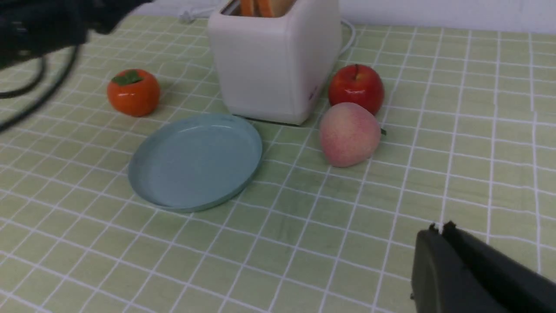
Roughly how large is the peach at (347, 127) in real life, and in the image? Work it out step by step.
Real size ≈ 8.0 cm
Edges: (338, 103), (360, 162)
Apparent size = √((360 - 338)² + (162 - 103)²) = 63 px
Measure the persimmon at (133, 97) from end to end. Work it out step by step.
Real size ≈ 8.0 cm
Edges: (133, 68), (133, 116)
Apparent size = 116 - 68 = 48 px
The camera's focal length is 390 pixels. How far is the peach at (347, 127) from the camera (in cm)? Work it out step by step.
Depth = focal length · real size / apparent size = 390 · 8.0 / 63 = 49.5 cm
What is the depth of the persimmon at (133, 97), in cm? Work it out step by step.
Depth = focal length · real size / apparent size = 390 · 8.0 / 48 = 65.0 cm
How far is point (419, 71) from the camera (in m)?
0.65
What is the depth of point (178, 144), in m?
0.61
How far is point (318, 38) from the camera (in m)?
0.55
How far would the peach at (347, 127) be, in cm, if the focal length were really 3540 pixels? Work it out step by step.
Depth = focal length · real size / apparent size = 3540 · 8.0 / 63 = 449.5 cm
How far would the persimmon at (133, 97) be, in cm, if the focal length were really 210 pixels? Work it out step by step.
Depth = focal length · real size / apparent size = 210 · 8.0 / 48 = 35.0 cm
